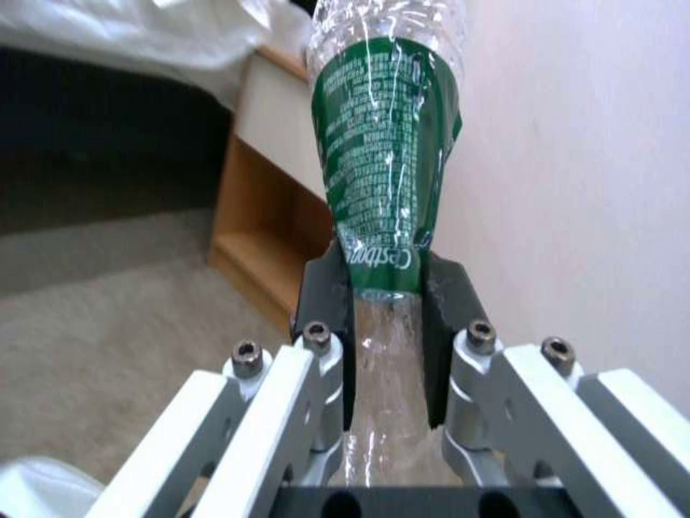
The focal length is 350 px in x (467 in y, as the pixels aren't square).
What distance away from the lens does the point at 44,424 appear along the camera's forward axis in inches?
19.27

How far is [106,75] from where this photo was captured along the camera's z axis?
2.171 ft

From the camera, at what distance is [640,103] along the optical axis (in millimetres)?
751

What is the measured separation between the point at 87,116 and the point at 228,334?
1.362ft

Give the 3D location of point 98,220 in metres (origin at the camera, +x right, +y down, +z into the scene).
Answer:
(-0.613, -0.074, 0.859)

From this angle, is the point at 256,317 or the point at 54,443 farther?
the point at 256,317

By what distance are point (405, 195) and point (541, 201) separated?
0.89 meters

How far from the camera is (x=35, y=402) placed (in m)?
0.51

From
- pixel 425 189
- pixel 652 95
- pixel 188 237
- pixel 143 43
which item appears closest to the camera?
pixel 425 189

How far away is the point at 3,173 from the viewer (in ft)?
2.73

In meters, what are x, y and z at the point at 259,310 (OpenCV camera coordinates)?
(-0.211, 0.091, 0.850)

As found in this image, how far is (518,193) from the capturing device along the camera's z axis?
2.907 ft

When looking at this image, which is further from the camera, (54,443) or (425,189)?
(54,443)

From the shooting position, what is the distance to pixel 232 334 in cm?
76.1

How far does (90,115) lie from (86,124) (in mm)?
14

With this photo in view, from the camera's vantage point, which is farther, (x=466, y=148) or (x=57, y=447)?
(x=466, y=148)

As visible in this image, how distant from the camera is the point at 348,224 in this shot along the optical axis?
0.365 ft

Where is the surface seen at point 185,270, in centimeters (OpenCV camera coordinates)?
(-39.3, 1.9, 85.7)

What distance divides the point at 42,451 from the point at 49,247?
40.3 cm

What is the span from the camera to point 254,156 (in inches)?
35.02

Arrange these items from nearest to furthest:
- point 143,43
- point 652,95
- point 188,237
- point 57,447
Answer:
point 57,447
point 143,43
point 652,95
point 188,237

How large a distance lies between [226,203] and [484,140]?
675mm

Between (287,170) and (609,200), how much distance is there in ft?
2.38
